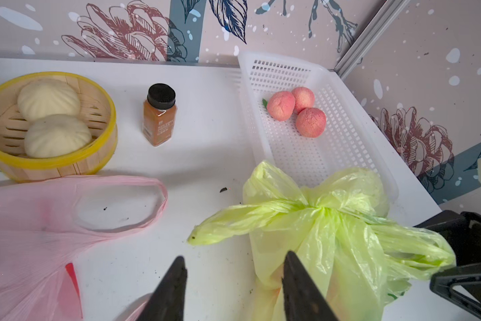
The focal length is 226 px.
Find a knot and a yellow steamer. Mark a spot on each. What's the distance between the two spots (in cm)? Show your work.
Knot: pixel (316, 208), depth ≈ 20.0 cm
Yellow steamer: pixel (50, 166), depth ≈ 29.0 cm
Offset in the image plane ≈ 30.9 cm
Depth offset = 29.0 - 20.0 = 9.0 cm
Total distance = √(offset in the image plane² + depth offset²) = √(30.9² + 9.0²) = 32.2 cm
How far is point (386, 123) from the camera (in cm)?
76.6
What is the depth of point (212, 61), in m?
0.663
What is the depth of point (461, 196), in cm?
61.4
